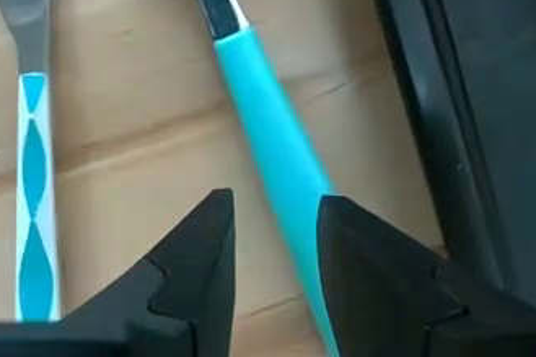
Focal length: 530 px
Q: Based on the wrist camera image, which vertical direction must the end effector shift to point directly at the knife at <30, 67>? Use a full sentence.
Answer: Seen from the hand camera, aiming at the knife at <30, 67> calls for a shift up.
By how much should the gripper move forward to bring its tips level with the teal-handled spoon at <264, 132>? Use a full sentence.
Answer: Along the tool axis, the teal-handled spoon at <264, 132> sits beyond the tool tip by 21 millimeters.
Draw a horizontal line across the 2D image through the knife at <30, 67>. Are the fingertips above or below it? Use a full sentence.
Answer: In the 2D image, the fingertips are below the knife at <30, 67>.
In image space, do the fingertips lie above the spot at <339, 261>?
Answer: Yes.
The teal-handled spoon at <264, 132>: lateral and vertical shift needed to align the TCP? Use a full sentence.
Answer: The gripper is lined up with the teal-handled spoon at <264, 132> once it moves 2 millimeters left and 10 millimeters up.
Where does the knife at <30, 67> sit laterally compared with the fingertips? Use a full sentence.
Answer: The left-right offset of the knife at <30, 67> with respect to the end effector is 58 millimeters left.
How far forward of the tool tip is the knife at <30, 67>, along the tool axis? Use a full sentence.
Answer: The remaining forward travel before the fingers are even with the knife at <30, 67> is 27 millimeters.
